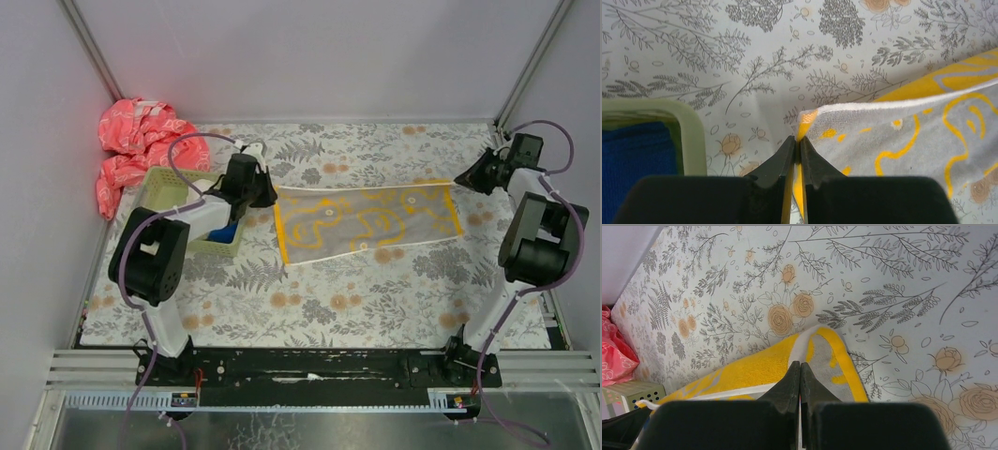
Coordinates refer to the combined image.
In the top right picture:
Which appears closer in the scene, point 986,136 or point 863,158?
point 863,158

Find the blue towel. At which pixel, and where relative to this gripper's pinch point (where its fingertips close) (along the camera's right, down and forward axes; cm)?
(637, 158), offset (-9.3, 0.7, -3.3)

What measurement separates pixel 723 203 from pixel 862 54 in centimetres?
23.6

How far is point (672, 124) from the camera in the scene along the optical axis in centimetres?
13.7

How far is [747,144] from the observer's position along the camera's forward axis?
19.2 centimetres

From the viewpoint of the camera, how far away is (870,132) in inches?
9.08

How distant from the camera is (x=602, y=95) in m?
0.157

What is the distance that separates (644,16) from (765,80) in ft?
0.369

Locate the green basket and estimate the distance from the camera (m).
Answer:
(693, 135), 0.103 m

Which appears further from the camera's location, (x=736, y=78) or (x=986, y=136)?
(x=986, y=136)

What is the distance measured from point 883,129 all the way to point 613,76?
10.41 inches

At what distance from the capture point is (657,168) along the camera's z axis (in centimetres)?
12.5

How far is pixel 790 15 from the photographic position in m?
0.208

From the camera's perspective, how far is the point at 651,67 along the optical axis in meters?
0.168

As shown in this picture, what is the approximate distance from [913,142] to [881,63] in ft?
0.355

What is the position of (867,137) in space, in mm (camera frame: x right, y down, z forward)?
(77, 28, 230)

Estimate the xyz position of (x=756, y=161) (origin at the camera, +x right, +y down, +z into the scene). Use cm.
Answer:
(-4.3, 4.7, 19.5)

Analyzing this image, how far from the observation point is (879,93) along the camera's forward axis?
0.242m
